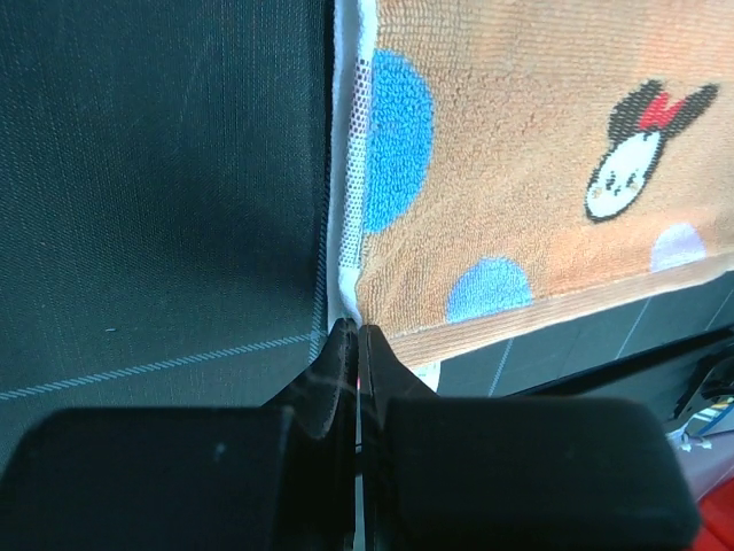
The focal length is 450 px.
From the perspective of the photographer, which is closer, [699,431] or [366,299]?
[366,299]

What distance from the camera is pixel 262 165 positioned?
121 millimetres

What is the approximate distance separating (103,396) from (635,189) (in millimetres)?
212

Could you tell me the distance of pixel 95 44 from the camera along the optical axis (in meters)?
0.09

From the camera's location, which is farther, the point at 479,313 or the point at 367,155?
the point at 479,313

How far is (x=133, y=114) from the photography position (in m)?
0.10

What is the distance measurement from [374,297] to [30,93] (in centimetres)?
10.2

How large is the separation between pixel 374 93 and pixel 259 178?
38mm

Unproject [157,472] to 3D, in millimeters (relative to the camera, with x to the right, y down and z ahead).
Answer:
(-15, 13, 31)

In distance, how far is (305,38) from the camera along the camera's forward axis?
4.28 inches

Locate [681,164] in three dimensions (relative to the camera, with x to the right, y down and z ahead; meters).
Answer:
(0.135, -0.049, 0.192)

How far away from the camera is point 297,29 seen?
107 millimetres

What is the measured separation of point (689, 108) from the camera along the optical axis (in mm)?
175

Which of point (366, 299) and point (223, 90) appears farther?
point (366, 299)

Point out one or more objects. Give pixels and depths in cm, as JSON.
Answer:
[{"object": "towel", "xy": [539, 172], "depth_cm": 15.6}]

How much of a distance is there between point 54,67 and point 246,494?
10.0cm

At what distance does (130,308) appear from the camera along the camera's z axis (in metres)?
0.12

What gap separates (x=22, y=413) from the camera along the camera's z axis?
5.02 inches
